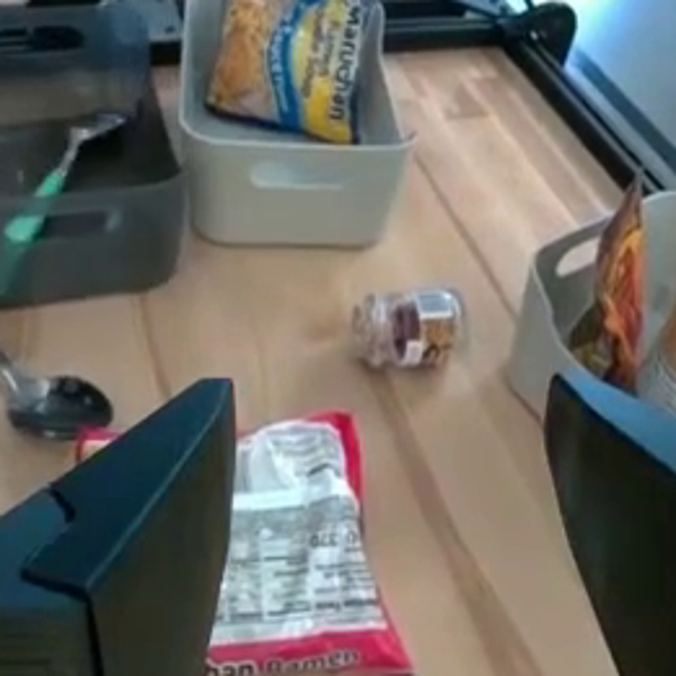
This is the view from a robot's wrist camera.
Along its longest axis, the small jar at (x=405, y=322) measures 5.9 cm.
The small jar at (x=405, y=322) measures 4.0 cm across.
